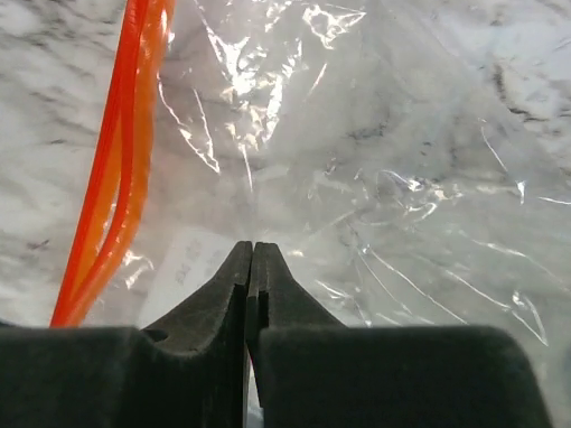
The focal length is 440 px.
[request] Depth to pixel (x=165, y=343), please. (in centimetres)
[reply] 7.0 cm
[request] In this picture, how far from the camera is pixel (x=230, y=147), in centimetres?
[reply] 18.5 cm
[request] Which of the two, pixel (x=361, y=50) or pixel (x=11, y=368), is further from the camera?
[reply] Pixel (x=361, y=50)
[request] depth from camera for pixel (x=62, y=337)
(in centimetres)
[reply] 3.4 cm
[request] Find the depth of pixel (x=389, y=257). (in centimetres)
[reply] 21.3 cm
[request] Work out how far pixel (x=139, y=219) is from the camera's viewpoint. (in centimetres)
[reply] 21.1 cm
